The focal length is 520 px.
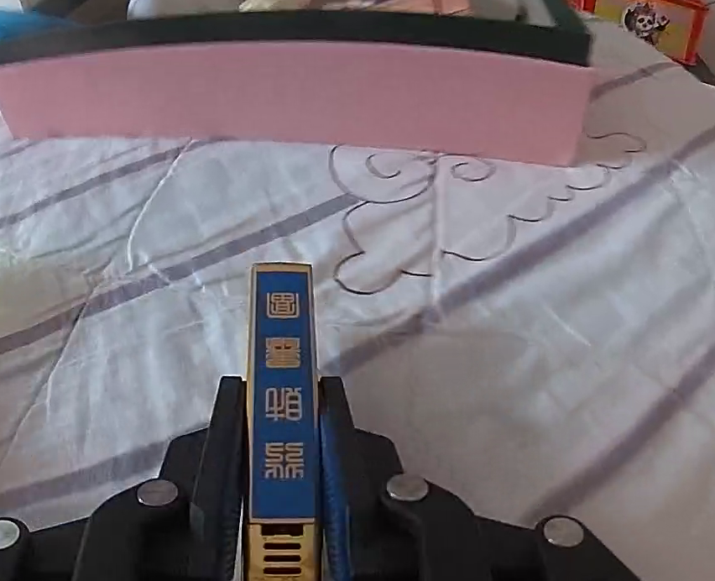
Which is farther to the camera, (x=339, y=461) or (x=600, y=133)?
(x=600, y=133)

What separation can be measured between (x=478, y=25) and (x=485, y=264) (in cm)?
8.3

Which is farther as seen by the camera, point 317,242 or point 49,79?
point 49,79

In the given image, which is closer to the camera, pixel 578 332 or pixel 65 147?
pixel 578 332

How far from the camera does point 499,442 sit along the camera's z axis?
0.124 metres

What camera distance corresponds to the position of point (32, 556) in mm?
58

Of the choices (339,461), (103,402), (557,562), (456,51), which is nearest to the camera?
(557,562)

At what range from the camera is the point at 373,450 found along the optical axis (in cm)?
9.3

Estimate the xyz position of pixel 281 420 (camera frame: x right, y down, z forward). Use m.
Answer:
(-0.014, 0.025, 0.097)

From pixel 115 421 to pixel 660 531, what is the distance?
0.148m

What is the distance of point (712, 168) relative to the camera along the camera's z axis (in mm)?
196

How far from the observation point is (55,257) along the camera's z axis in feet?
0.546

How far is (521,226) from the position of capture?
0.174 m

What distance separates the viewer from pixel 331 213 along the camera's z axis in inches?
7.07

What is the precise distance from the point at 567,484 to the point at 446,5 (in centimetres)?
16.3

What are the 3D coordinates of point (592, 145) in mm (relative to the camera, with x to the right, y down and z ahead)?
(105, -61, 205)

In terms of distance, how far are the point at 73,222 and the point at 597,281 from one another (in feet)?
0.629

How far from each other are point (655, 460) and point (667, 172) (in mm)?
133

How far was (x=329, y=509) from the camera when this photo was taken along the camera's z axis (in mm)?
82

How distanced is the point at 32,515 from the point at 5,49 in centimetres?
20.8

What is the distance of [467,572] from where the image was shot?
0.201ft

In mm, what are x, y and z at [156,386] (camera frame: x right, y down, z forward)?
(-55, 28, 136)

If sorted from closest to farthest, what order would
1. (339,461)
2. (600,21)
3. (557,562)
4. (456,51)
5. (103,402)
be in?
(557,562)
(339,461)
(103,402)
(456,51)
(600,21)
